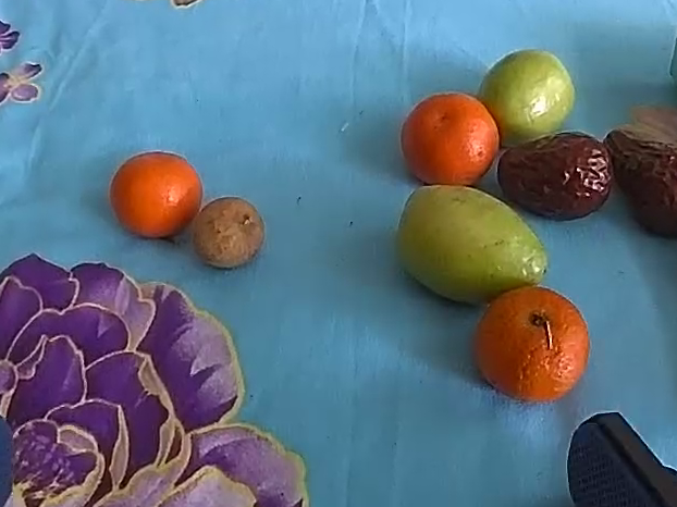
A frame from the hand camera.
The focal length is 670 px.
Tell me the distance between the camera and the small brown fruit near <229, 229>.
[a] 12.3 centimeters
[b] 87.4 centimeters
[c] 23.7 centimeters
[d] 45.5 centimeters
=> c
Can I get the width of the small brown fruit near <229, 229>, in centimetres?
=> 2.6 centimeters
